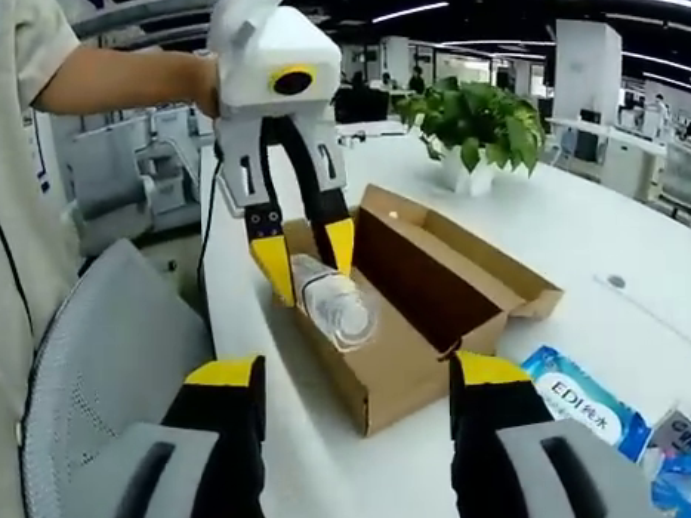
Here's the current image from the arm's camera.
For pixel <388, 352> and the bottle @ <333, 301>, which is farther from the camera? pixel <388, 352>
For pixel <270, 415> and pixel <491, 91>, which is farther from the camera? pixel <491, 91>
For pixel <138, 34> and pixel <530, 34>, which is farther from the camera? pixel <530, 34>
